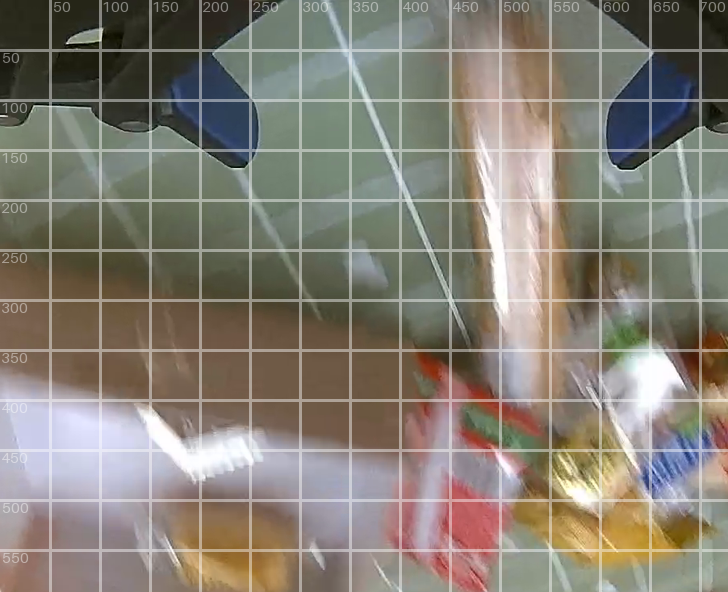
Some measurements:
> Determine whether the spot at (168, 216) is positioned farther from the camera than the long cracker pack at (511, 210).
yes
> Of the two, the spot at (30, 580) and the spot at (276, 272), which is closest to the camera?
the spot at (276, 272)
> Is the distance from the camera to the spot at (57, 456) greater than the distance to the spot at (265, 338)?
yes
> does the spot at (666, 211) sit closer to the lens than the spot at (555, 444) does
yes
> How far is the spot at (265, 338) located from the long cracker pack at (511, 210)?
9.9 cm
